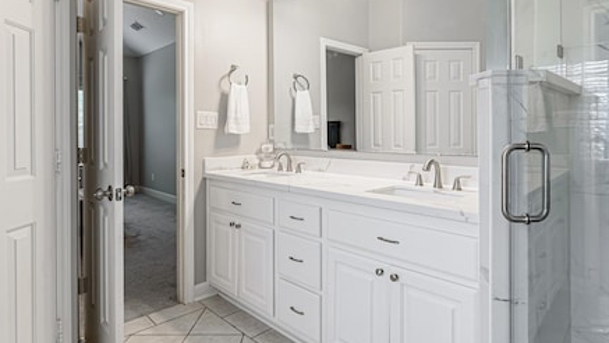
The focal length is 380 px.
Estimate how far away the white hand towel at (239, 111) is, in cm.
273.2
